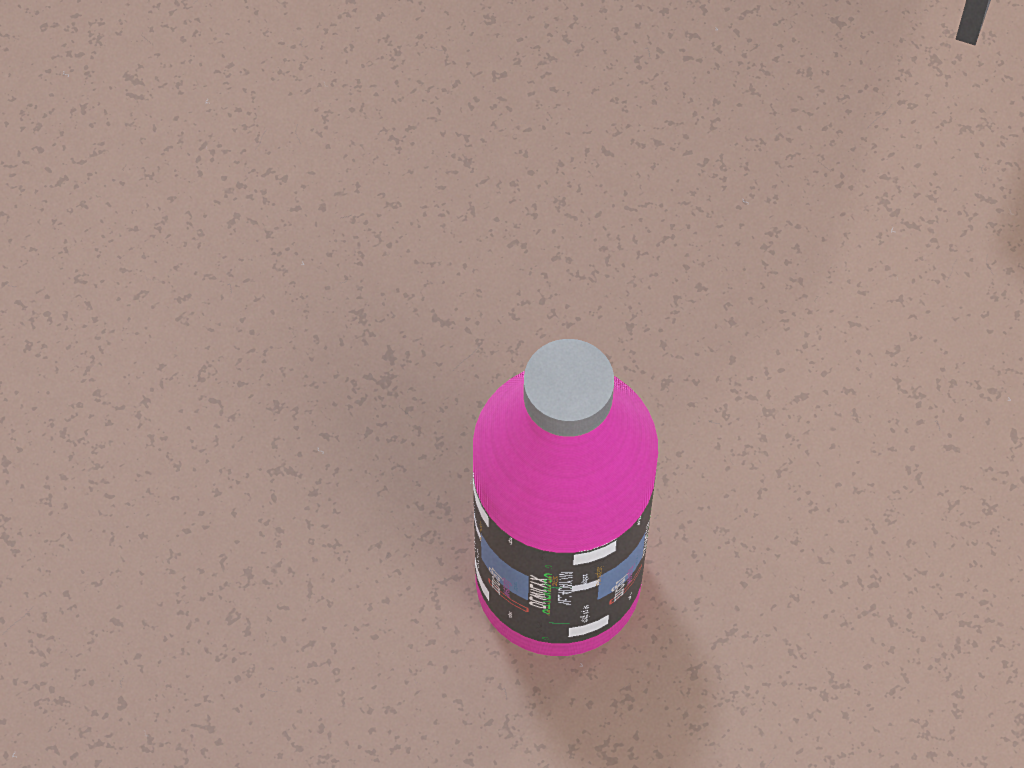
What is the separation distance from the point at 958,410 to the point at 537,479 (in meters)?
0.244

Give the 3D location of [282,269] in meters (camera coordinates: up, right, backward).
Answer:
(0.047, -0.094, -1.165)

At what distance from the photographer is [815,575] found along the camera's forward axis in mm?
1111

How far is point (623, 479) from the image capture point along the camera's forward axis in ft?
3.196

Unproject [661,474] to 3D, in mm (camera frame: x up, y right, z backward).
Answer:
(-36, 59, -1128)

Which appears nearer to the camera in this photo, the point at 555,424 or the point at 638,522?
the point at 555,424

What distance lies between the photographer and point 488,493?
984 mm

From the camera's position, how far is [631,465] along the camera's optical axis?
97.5 centimetres

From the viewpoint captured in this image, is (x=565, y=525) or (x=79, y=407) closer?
(x=565, y=525)

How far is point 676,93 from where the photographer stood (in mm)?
1201

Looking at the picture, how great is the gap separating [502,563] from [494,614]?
2.49 inches

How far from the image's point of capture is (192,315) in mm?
1157

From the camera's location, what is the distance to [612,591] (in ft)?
3.437

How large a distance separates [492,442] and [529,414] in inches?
1.36

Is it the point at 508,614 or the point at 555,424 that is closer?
the point at 555,424

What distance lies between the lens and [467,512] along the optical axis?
1121 millimetres

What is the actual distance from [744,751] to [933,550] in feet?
0.369
